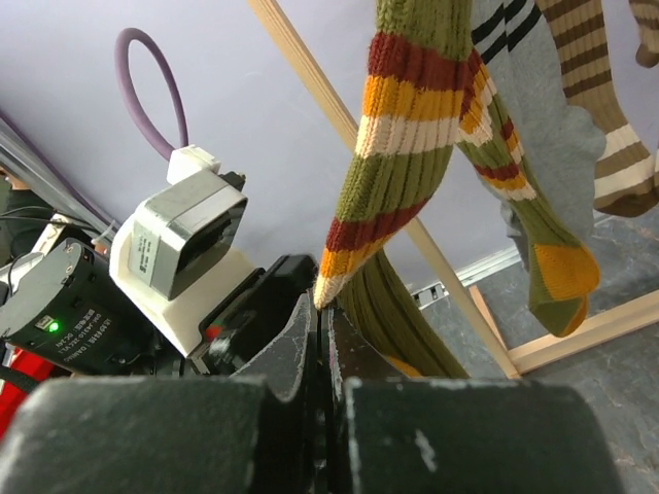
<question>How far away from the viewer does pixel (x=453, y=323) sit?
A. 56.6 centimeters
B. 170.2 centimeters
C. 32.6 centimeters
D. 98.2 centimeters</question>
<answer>A. 56.6 centimeters</answer>
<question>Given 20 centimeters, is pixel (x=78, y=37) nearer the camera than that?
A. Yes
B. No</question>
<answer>B. No</answer>
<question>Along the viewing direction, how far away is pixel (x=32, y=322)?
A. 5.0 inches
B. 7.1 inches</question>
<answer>B. 7.1 inches</answer>
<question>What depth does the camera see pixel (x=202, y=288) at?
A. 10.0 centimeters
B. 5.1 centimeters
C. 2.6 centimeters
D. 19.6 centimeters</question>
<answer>D. 19.6 centimeters</answer>
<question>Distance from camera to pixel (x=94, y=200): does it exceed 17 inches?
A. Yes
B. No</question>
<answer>A. Yes</answer>
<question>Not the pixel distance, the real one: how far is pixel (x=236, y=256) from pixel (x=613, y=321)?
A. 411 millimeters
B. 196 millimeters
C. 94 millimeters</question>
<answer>A. 411 millimeters</answer>
